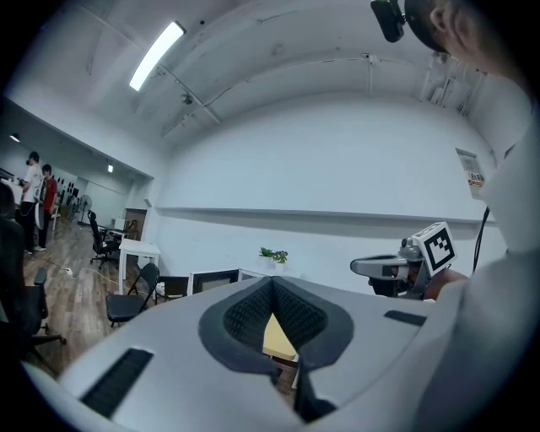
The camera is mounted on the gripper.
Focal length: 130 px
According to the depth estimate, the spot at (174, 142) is 2328 millimetres from the camera.
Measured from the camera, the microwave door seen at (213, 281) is 690 millimetres away.
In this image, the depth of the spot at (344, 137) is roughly 996 millimetres.
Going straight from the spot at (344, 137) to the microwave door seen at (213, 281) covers 1591 millimetres.
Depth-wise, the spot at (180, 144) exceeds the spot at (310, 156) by 1296 millimetres.
